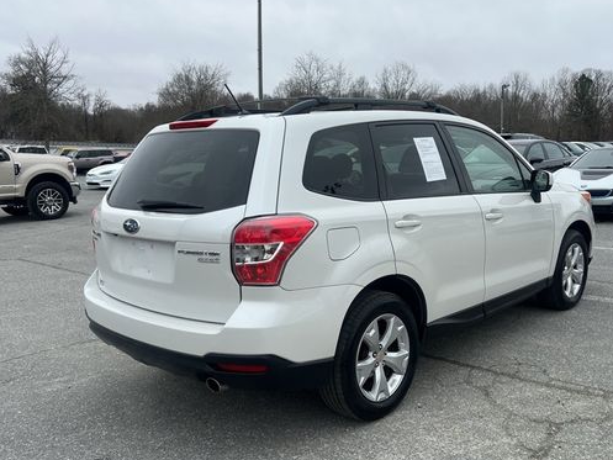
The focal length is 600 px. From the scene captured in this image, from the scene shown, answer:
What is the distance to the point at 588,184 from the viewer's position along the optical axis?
10.5 meters

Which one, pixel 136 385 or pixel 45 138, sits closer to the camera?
pixel 136 385

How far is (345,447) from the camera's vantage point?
3.12 meters

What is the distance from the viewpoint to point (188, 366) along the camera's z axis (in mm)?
2980

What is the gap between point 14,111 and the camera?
4747 centimetres

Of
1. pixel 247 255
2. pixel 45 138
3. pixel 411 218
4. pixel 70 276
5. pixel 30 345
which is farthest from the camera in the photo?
pixel 45 138

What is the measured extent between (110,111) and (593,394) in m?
77.7

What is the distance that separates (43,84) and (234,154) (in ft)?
156

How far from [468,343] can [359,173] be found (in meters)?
2.00

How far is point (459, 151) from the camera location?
13.4 feet

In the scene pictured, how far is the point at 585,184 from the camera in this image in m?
10.5

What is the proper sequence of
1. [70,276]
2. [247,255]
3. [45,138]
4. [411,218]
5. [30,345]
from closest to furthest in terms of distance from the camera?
[247,255] < [411,218] < [30,345] < [70,276] < [45,138]

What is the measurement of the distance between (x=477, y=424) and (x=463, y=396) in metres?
0.38

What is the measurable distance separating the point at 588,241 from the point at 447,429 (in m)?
3.17

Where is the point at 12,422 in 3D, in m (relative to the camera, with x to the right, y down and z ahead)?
(-1.73, 1.13, 3.58)

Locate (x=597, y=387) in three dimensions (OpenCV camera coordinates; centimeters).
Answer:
(185, 100, 368)

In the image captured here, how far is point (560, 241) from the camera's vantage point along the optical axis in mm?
5012

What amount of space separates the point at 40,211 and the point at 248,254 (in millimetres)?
11348

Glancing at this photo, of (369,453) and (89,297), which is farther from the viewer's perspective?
(89,297)

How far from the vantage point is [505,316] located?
5218 millimetres

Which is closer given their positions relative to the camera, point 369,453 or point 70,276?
point 369,453

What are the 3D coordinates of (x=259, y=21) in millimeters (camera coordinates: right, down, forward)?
(-1641, -7358, 21281)

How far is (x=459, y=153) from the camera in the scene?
4.09m
